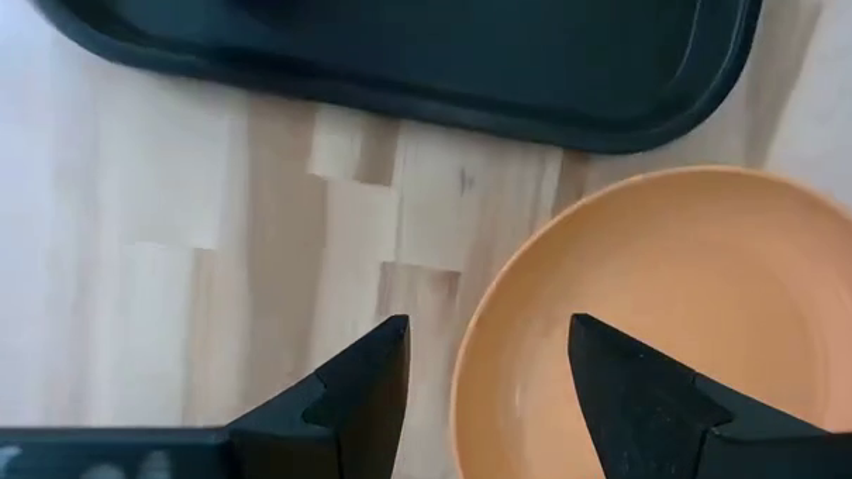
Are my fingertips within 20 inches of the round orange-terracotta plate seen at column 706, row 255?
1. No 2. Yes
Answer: 2
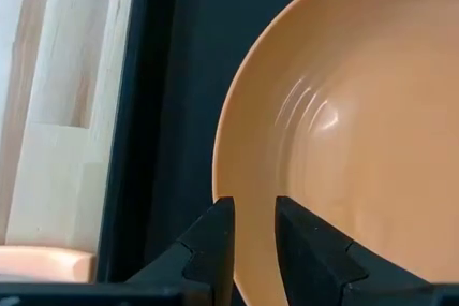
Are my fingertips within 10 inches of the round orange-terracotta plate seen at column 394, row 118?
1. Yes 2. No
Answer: 1
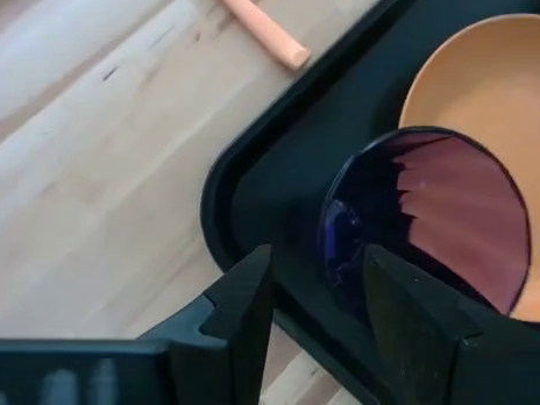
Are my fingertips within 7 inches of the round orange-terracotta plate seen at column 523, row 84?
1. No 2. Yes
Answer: 1
